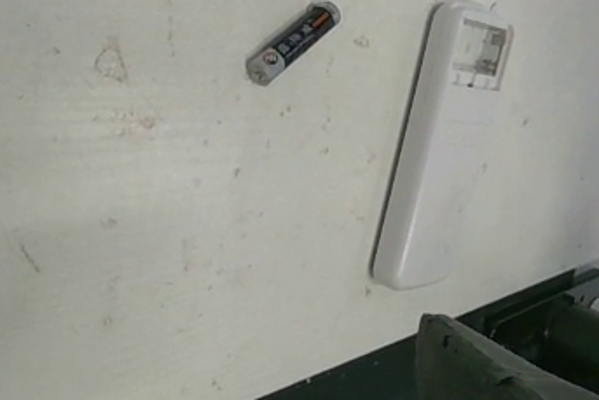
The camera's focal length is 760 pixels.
In this photo, of the dark battery at pixel (315, 23) and the white remote control at pixel (458, 84), the more distant one is the white remote control.
Physically, the white remote control at pixel (458, 84) is about 13 centimetres in length.
